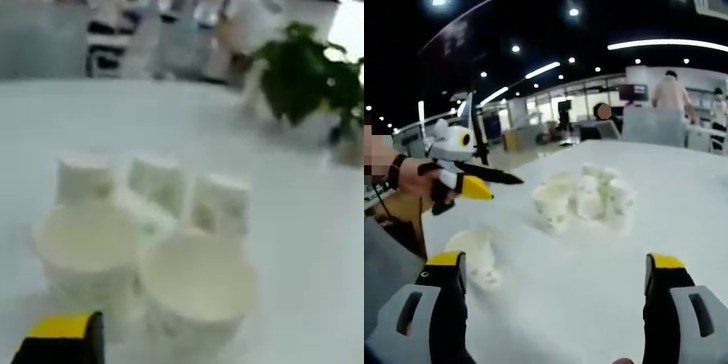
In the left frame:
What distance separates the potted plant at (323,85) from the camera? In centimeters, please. It's about 62.8 centimeters away.
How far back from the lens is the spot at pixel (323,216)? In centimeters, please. About 42.9 centimeters.
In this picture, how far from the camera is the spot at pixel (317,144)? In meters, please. Roughly 0.754 meters from the viewpoint.
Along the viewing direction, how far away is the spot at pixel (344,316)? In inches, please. About 10.0 inches.
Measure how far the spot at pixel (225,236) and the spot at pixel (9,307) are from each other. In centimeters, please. Best guess: 21.1 centimeters.
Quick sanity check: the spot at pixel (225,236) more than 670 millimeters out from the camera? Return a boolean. False
